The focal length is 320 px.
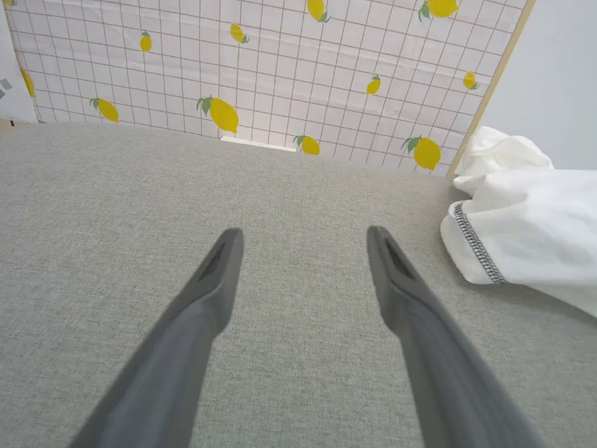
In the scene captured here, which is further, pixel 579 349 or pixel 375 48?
pixel 375 48

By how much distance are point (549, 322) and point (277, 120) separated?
79.2 centimetres

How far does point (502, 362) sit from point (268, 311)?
0.493 ft

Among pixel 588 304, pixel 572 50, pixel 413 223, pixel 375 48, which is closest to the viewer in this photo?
pixel 588 304

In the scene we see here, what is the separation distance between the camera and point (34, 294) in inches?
7.39

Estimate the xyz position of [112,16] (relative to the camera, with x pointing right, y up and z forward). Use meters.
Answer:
(-0.464, 0.517, 0.748)

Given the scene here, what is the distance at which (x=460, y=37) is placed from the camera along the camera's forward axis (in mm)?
739

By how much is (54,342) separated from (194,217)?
0.126 metres

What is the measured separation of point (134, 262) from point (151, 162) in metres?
0.150

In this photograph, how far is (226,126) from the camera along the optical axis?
909 millimetres

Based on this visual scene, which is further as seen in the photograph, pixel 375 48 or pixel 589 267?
pixel 375 48

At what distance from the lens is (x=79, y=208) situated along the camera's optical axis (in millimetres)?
254

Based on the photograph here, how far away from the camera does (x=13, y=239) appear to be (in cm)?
21.9

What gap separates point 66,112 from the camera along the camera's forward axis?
0.914 metres

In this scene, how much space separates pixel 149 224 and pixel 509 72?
43.50 inches

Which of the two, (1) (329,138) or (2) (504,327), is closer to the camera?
(2) (504,327)

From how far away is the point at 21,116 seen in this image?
926 millimetres

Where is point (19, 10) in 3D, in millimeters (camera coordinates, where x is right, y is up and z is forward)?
(-712, 545, 741)

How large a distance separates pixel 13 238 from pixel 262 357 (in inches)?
7.89

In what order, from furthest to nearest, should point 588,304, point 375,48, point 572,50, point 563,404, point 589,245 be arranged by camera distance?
point 572,50
point 375,48
point 588,304
point 589,245
point 563,404

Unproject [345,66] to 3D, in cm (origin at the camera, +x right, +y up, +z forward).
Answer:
(11.8, 40.2, 79.3)

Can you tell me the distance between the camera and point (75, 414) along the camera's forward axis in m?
0.145

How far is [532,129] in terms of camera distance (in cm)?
102.4
